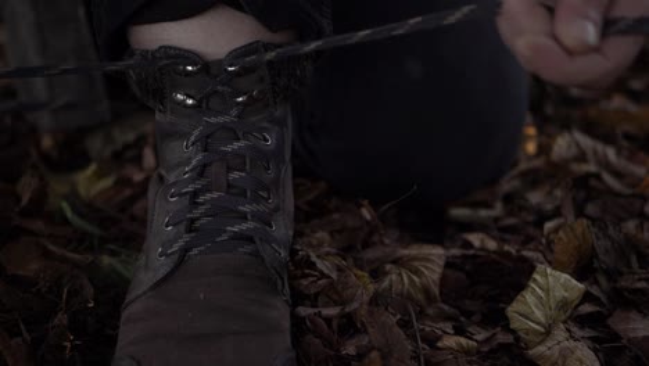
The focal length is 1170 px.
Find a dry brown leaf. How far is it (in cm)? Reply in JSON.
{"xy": [544, 304], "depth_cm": 83.7}
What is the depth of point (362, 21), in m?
1.030
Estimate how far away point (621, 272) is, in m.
0.884
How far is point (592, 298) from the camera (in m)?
0.867
